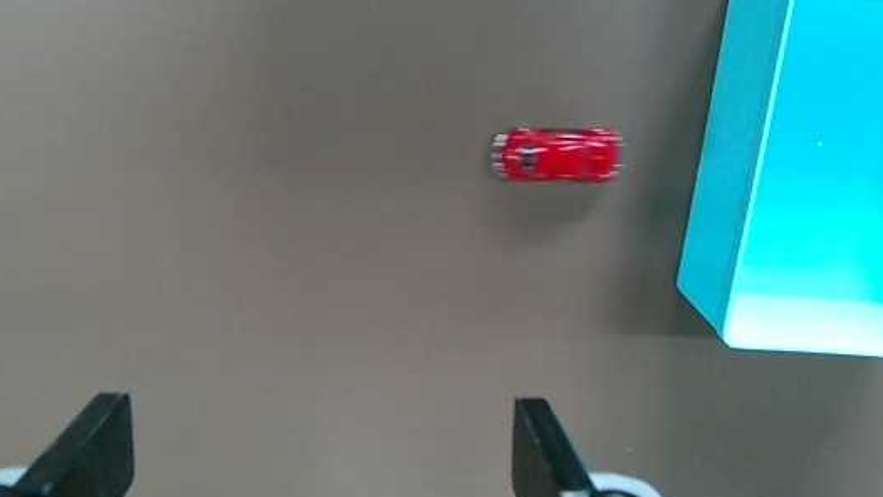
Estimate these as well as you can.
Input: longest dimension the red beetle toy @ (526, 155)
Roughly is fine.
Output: The real-world length of the red beetle toy @ (526, 155) comes to approximately 111 mm.
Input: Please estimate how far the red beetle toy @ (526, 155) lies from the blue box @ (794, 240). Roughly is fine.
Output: The Euclidean distance from the red beetle toy @ (526, 155) to the blue box @ (794, 240) measures 287 mm.
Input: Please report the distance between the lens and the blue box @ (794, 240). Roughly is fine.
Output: The blue box @ (794, 240) is at a depth of 619 mm.
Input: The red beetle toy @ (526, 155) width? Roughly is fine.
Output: The estimated width of the red beetle toy @ (526, 155) is 45 mm.
